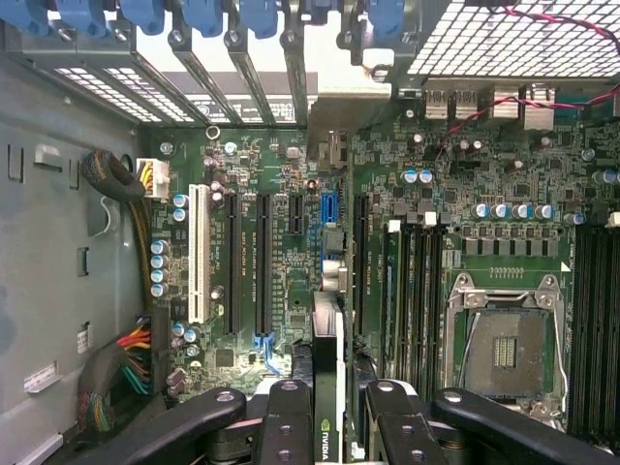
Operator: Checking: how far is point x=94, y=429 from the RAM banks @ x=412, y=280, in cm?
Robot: approx 19.2 cm
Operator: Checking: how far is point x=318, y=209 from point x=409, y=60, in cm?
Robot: approx 12.1 cm
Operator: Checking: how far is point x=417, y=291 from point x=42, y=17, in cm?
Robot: approx 22.7 cm
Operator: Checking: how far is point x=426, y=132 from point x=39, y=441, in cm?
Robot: approx 25.7 cm
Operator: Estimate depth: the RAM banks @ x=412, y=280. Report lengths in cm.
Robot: The depth is 24.5 cm.
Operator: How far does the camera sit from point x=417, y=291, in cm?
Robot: Approximately 24.5 cm.
